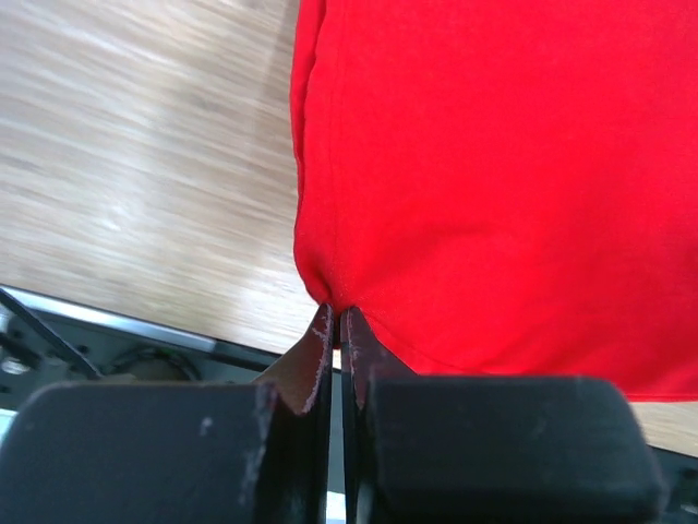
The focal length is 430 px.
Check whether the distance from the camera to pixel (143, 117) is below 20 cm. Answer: nope
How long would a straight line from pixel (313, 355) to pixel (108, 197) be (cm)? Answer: 24.0
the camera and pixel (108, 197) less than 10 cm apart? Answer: nope
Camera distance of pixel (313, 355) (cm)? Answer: 9.9
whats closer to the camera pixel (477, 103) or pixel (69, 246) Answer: pixel (477, 103)
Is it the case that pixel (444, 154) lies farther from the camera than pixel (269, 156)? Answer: nope
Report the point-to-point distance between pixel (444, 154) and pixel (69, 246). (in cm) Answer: 24.4
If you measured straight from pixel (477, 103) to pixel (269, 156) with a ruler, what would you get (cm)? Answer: 14.0
